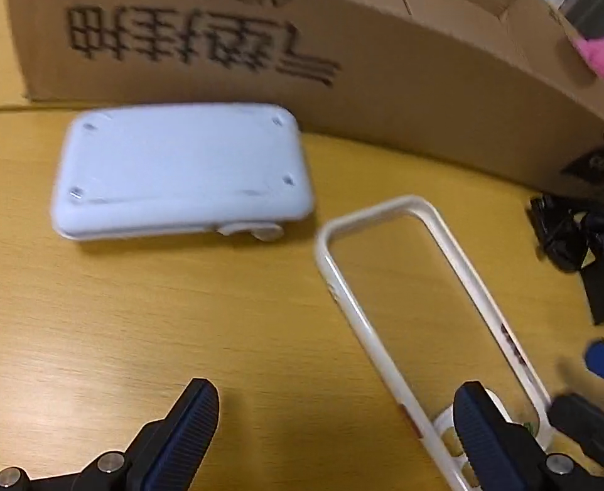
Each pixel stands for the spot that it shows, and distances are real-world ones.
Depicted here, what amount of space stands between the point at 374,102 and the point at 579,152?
0.143m

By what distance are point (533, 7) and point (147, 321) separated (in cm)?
52.4

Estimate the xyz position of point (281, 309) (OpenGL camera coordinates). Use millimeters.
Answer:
(-8, -25, -153)

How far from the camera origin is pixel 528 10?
36.2 centimetres

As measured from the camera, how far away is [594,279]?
0.208 metres

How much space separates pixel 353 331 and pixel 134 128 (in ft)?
0.411

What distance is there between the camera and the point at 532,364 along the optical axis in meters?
0.174

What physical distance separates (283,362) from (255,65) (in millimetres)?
128

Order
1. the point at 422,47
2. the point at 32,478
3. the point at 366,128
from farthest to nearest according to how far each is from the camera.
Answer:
the point at 366,128
the point at 422,47
the point at 32,478

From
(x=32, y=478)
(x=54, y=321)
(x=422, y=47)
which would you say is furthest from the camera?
(x=422, y=47)

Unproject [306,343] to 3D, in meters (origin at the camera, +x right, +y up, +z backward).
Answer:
(0.001, -0.038, -0.149)

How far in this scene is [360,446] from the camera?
134mm

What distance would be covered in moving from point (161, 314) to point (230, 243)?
0.136ft

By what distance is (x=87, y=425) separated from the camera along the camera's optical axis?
0.367 feet

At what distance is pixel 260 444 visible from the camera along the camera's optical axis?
12.6 centimetres

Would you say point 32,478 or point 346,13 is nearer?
point 32,478

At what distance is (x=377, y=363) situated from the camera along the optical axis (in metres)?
0.152

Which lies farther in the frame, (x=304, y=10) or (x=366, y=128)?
(x=366, y=128)

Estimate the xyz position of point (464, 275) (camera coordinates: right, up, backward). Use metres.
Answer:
(0.084, -0.015, -0.187)

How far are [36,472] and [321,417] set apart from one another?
0.373 ft

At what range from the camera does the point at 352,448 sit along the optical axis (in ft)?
0.436

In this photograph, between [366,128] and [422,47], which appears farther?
[366,128]

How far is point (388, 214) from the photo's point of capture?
0.191 m
